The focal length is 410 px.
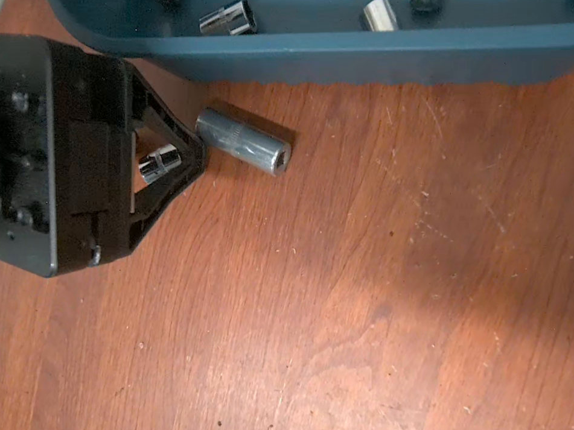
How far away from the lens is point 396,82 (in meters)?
0.18

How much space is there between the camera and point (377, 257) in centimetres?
18.9

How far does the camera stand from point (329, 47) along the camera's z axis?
5.43 inches

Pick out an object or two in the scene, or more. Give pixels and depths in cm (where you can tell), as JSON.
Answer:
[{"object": "long chrome cylindrical socket", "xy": [244, 147], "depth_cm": 20.1}, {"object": "small chrome socket", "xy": [160, 165], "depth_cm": 22.3}, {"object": "reddish-brown wood-grain desktop", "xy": [491, 313], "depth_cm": 17.0}, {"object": "shallow teal-blue plastic storage box", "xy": [367, 57]}]

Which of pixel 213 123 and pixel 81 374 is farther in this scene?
pixel 81 374

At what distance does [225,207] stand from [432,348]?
123 mm

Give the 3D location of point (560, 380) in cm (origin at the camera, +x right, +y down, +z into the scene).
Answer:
(11.5, 6.5, 15.8)

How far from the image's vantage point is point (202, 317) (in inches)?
8.67

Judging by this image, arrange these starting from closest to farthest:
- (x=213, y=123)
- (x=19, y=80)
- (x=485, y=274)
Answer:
(x=19, y=80) → (x=485, y=274) → (x=213, y=123)

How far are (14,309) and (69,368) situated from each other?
0.190ft

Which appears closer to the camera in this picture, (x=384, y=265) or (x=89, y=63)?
(x=89, y=63)

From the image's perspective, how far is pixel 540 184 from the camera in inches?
6.59

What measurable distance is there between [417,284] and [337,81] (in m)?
0.09

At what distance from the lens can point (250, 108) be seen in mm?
218

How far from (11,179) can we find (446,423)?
0.628 feet

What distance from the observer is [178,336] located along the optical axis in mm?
225

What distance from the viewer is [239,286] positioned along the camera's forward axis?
21.4 centimetres

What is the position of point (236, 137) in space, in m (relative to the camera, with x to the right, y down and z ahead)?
(-0.024, -0.033, 0.202)
